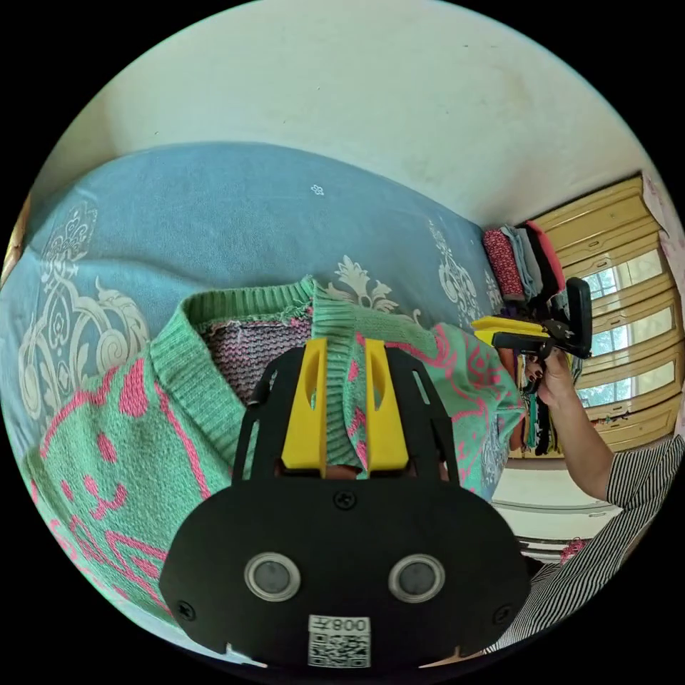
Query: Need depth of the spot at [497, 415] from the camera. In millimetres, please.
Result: around 502 mm
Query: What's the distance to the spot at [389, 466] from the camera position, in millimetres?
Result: around 62 mm
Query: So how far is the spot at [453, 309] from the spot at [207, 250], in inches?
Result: around 19.9 in
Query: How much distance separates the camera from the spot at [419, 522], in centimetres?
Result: around 4.1 cm
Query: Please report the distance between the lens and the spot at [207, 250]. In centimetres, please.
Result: around 17.6 cm
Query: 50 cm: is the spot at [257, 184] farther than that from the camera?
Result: no
